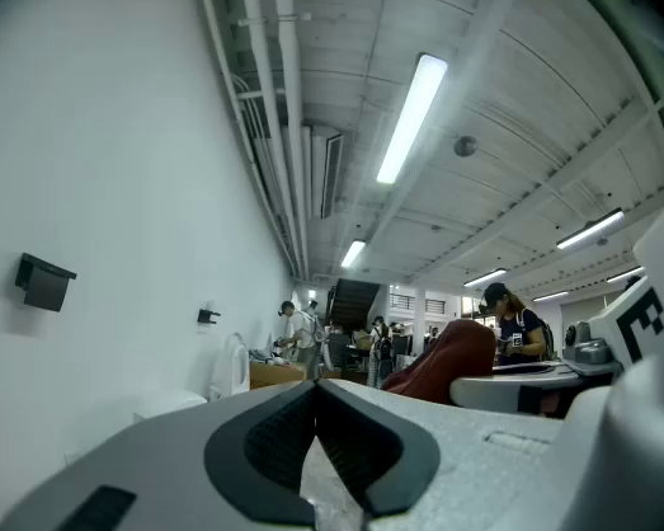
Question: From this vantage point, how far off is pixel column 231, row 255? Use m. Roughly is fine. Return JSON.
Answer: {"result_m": 1.8}

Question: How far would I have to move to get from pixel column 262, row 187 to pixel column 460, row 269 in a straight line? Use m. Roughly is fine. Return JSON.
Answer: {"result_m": 4.7}

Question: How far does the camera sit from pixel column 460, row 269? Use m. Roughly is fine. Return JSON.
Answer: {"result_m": 4.4}

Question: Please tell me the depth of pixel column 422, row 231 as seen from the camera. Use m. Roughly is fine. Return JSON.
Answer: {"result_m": 3.3}

